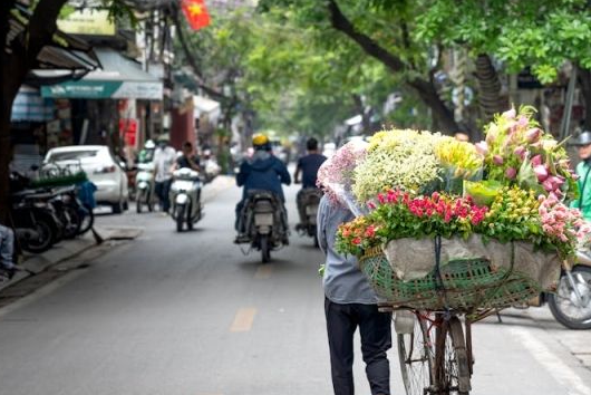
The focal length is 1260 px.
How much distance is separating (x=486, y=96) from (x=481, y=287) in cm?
1825

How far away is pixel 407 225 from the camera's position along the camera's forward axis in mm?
6202

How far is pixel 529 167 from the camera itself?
6.50 m

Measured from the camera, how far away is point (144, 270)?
17650mm

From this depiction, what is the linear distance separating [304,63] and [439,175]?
107 ft

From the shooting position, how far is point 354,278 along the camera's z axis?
710cm

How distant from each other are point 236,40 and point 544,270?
42652 mm

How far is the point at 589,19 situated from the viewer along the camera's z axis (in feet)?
58.1

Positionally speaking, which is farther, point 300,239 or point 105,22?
point 105,22

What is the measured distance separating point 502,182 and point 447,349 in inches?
41.8

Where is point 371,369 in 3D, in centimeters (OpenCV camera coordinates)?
(43, 98, 715)

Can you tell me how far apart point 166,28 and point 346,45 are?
6.74m

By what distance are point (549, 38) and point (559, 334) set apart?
659 cm

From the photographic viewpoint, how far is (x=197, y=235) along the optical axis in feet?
77.0

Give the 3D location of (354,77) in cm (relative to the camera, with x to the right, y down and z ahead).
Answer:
(167, -342, 3588)

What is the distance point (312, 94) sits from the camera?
55.2 m

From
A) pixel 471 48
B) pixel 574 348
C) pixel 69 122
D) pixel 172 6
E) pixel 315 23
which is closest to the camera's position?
pixel 574 348

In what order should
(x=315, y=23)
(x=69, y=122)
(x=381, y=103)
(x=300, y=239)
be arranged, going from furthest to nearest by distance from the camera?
(x=381, y=103) > (x=69, y=122) > (x=315, y=23) > (x=300, y=239)

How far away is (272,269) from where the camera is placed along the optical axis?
17302 mm

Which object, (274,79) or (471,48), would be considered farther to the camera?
(274,79)

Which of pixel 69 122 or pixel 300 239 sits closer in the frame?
pixel 300 239

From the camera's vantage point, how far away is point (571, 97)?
1972cm

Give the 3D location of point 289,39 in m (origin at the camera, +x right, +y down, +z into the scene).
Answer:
(-0.20, -5.31, 42.37)
